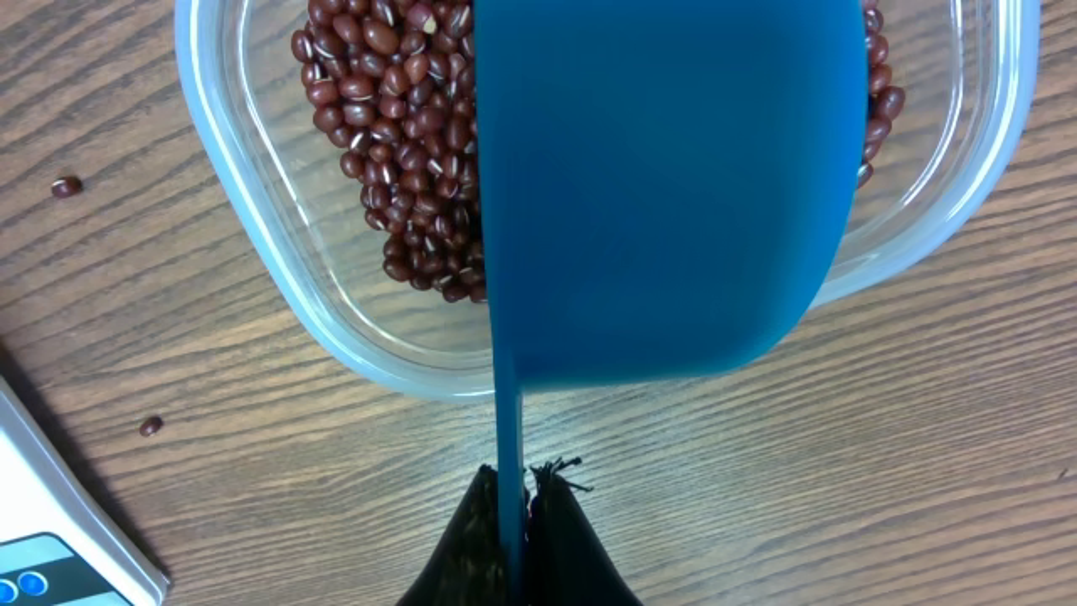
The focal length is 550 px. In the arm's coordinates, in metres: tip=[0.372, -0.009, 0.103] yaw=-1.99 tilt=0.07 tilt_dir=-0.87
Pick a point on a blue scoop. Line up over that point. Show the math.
Blue scoop: at (675, 110)
Where the gripper would land: (526, 288)
Offset right in the picture ≈ 0.030 m
Offset up in the picture ≈ 0.064 m
Picture right, in the arm's axes = (cos(yaw), sin(yaw)) = (cos(-1.99), sin(-1.99)) = (-0.407, -0.913)
Picture up, in the arm's axes = (-sin(yaw), cos(yaw)) = (0.913, -0.407)
Move = offset right × picture right + offset up × picture up = 0.030 × (-0.407, -0.913) + 0.064 × (0.913, -0.407) = (0.046, -0.053) m
Target = tip + move = (0.372, -0.009) + (0.046, -0.053) = (0.418, -0.062) m
Distance to move = √(0.046² + (-0.053)²) = 0.070 m
Lined up to begin with (within 0.02 m)? 0.070 ≥ 0.02, so no
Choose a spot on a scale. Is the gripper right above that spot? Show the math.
Scale: at (73, 564)
Where the gripper would land: (526, 288)
Offset right in the picture ≈ -0.181 m
Offset up in the picture ≈ -0.110 m
Picture right, in the arm's axes = (cos(yaw), sin(yaw)) = (cos(-1.99), sin(-1.99)) = (-0.407, -0.913)
Picture up, in the arm's axes = (-sin(yaw), cos(yaw)) = (0.913, -0.407)
Move = offset right × picture right + offset up × picture up = -0.181 × (-0.407, -0.913) + (-0.110) × (0.913, -0.407) = (-0.027, 0.210) m
Target = tip + move = (0.372, -0.009) + (-0.027, 0.210) = (0.345, 0.201) m
Distance to move = √((-0.027)² + 0.210²) = 0.212 m
Lined up (within 0.02 m)? 0.212 ≥ 0.02, so no
